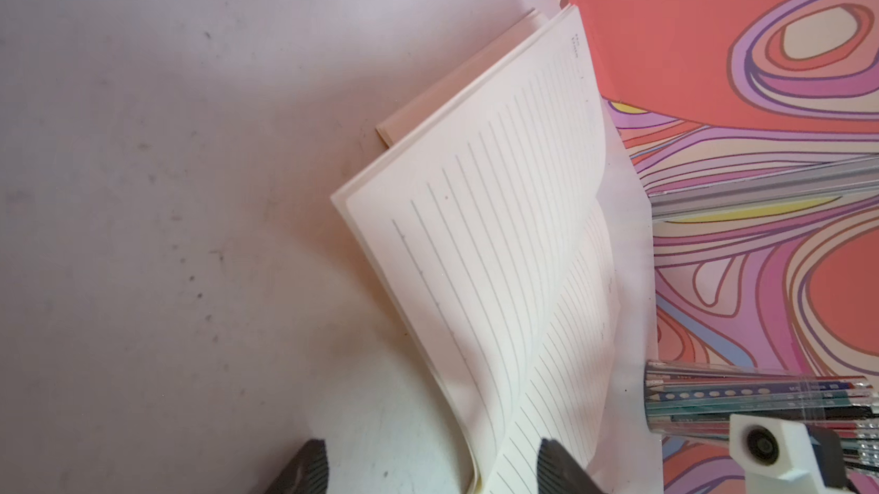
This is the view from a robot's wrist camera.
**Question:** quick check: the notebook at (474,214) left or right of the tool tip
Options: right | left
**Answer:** right

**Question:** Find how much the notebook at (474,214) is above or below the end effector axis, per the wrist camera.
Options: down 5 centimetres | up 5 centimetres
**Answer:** up 5 centimetres

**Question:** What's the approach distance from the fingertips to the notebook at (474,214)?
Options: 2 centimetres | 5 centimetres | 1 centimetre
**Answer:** 5 centimetres

